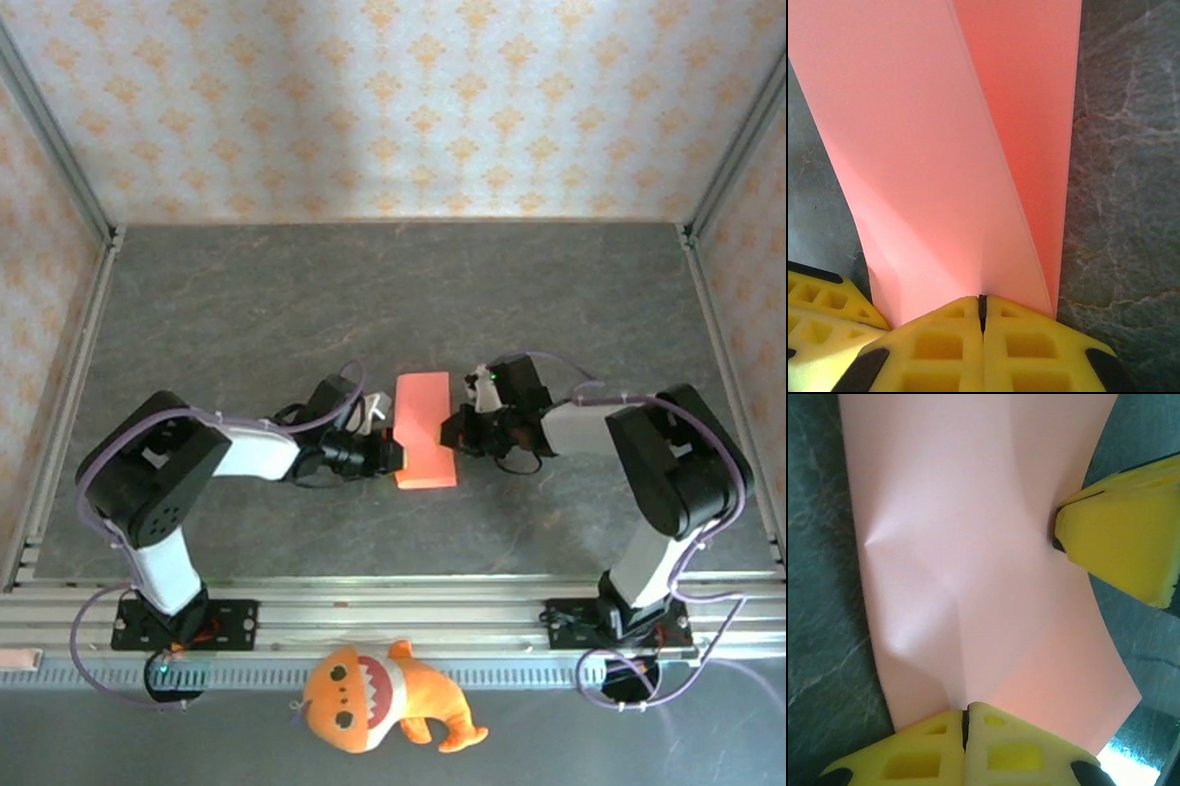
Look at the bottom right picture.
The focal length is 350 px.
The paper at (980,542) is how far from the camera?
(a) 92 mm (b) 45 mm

a

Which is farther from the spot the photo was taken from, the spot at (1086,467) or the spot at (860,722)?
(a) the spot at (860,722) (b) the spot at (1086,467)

b

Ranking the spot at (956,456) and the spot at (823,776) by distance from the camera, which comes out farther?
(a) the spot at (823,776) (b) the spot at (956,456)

b

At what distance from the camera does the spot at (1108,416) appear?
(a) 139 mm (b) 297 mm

a

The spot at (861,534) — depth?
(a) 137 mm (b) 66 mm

b

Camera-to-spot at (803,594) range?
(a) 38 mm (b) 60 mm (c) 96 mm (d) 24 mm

b

